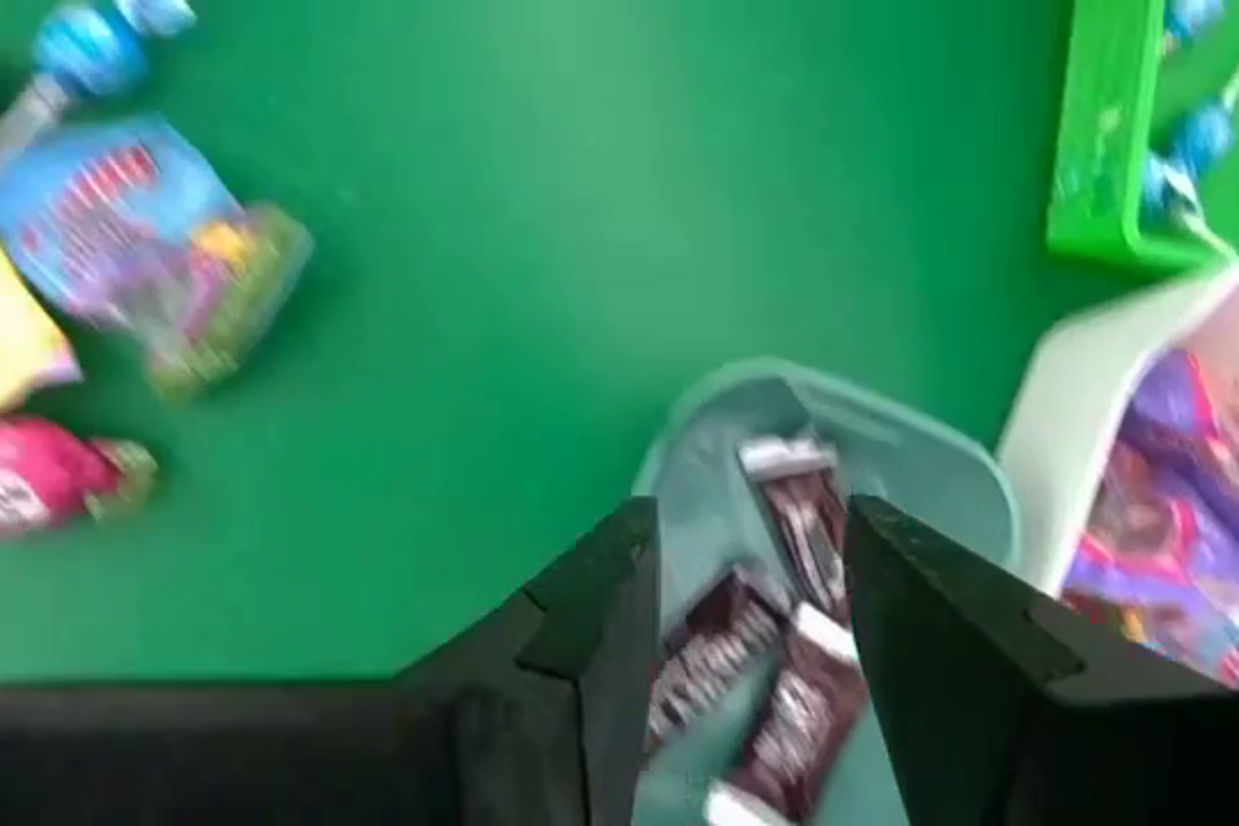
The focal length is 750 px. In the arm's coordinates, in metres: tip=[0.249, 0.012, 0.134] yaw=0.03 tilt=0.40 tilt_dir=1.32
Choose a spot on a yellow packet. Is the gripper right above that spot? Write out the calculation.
Yellow packet: pixel (10, 345)
Going straight down, the gripper lands at: (667, 477)
Gap right in the picture ≈ -0.186 m
Gap up in the picture ≈ 0.038 m
Picture right, in the arm's axes = (cos(yaw), sin(yaw)) = (cos(0.03), sin(0.03)) = (1.000, 0.030)
Picture up, in the arm's axes = (-sin(yaw), cos(yaw)) = (-0.030, 1.000)
Move = gap right × picture right + gap up × picture up = -0.186 × (1.000, 0.030) + 0.038 × (-0.030, 1.000) = (-0.187, 0.032) m
Goal = tip + move = (0.249, 0.012) + (-0.187, 0.032) = (0.062, 0.044) m
Length of the move = √((-0.187)² + 0.032²) = 0.190 m
Lined up (within 0.02 m)? 0.190 ≥ 0.02, so no
